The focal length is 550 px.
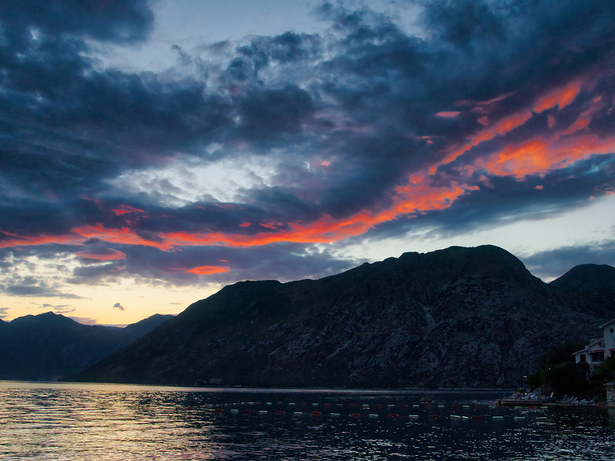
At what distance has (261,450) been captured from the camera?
161 feet

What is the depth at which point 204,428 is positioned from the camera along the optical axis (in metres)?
69.8

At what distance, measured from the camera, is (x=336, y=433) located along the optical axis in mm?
64649

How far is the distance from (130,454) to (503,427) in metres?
49.3

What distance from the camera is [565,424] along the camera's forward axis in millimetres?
73013

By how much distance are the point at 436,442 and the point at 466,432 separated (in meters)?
12.4

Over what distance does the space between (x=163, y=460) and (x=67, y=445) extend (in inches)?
552

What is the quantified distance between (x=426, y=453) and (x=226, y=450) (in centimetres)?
1753

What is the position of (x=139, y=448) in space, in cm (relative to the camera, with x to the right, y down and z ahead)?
(-1546, 2016, 5004)

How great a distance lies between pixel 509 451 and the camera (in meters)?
49.1

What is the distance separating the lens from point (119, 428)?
6840cm

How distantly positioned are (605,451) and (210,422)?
5186 cm

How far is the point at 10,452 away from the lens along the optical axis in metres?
45.6

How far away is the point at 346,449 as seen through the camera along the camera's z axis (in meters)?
49.9

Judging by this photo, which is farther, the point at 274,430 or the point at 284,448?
the point at 274,430

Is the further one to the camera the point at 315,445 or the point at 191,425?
the point at 191,425

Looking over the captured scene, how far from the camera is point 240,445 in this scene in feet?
172

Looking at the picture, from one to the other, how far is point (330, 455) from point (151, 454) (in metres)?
15.1

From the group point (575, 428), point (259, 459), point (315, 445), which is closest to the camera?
point (259, 459)

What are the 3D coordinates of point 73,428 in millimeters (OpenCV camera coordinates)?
(-28948, 24680, 66999)

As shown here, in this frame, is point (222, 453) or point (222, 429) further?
point (222, 429)

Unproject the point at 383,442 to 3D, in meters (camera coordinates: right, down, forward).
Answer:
(7.67, 21.77, 56.07)

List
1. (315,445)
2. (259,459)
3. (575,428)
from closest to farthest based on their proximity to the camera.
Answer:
(259,459)
(315,445)
(575,428)
